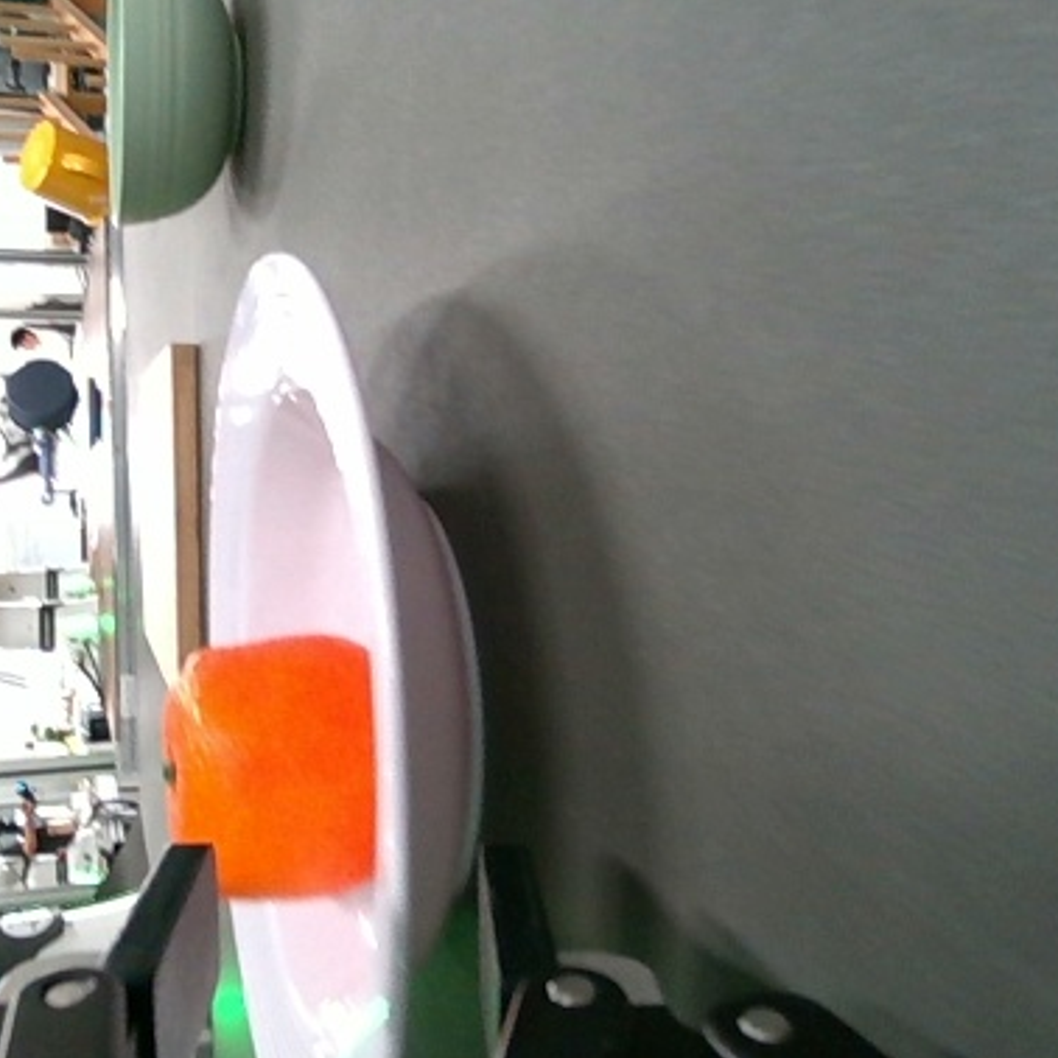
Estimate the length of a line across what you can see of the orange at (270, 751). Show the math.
Physical span ≈ 5.3 cm
Edges: (264, 641), (278, 895)
Apparent span = √((278 - 264)² + (895 - 641)²) = 254 px
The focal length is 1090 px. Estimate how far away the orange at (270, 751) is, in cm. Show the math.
Depth = focal length × physical span / apparent span = 1090 × 5.3 / 254 = 22.7 cm
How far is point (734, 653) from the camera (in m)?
0.140
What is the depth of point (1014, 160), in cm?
9.7
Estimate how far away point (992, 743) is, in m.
0.101
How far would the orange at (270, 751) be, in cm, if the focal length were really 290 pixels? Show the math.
Depth = focal length × physical span / apparent span = 290 × 5.3 / 254 = 6.1 cm
